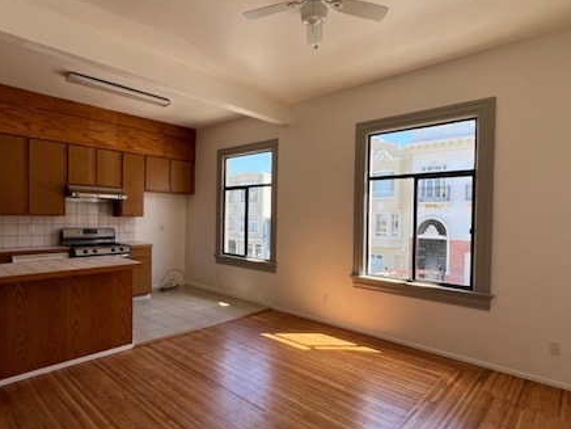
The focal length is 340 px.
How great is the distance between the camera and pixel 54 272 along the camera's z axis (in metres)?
2.90

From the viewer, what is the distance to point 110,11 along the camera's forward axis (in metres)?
2.72

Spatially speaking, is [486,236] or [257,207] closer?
[486,236]

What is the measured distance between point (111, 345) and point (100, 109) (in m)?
3.40

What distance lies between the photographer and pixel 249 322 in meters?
4.35

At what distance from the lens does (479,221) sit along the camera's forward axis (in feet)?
9.99

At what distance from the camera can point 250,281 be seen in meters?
5.28

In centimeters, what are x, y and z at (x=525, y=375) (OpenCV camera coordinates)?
(204, 137, 279)

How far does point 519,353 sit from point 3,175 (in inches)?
231

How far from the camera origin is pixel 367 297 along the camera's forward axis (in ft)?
12.6

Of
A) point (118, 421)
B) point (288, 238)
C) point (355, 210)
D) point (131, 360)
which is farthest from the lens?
point (288, 238)

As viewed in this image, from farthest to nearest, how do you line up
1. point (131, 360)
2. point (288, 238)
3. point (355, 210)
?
point (288, 238)
point (355, 210)
point (131, 360)

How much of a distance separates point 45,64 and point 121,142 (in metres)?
1.78

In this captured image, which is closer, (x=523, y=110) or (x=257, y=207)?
(x=523, y=110)

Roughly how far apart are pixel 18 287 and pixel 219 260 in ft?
10.2

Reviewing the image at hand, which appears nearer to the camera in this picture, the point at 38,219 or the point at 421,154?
the point at 421,154

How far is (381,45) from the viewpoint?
3.06m

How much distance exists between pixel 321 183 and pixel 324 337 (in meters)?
1.84

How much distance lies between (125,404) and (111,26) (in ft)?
9.66

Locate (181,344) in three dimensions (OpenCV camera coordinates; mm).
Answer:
(-1075, 1354, 3599)

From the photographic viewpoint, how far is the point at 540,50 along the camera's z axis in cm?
277

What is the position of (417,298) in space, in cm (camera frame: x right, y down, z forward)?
(136, 86, 346)

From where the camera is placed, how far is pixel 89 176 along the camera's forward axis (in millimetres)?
5057
